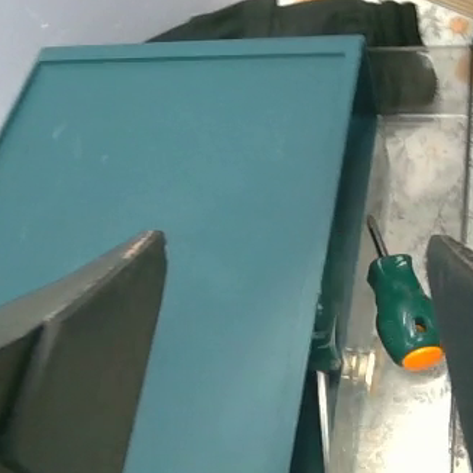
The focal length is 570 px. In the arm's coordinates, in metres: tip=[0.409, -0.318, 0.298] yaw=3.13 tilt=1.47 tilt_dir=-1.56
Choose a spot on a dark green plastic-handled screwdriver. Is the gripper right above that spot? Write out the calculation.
Dark green plastic-handled screwdriver: at (406, 325)
Where the gripper would land: (390, 431)
Offset right in the image: about 0.021 m
Offset up in the image: about 0.029 m
Image right, in the arm's axes = (cos(yaw), sin(yaw)) = (cos(3.13), sin(3.13)) = (-1.000, 0.012)
Image up, in the arm's axes = (-sin(yaw), cos(yaw)) = (-0.012, -1.000)
Move = offset right * image right + offset up * image up = 0.021 * (-1.000, 0.012) + 0.029 * (-0.012, -1.000) = (-0.021, -0.029) m
New position = tip + move = (0.409, -0.318) + (-0.021, -0.029) = (0.388, -0.347) m
Length of the move = sqrt((-0.021)^2 + (-0.029)^2) = 0.036 m
Lined up (within 0.02 m)? 0.036 >= 0.02, so no
